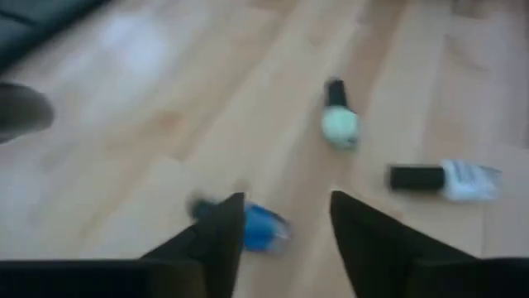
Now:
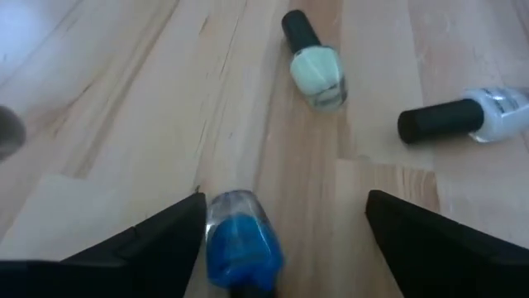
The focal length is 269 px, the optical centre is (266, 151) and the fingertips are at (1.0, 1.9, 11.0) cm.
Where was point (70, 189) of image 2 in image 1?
[174, 168]
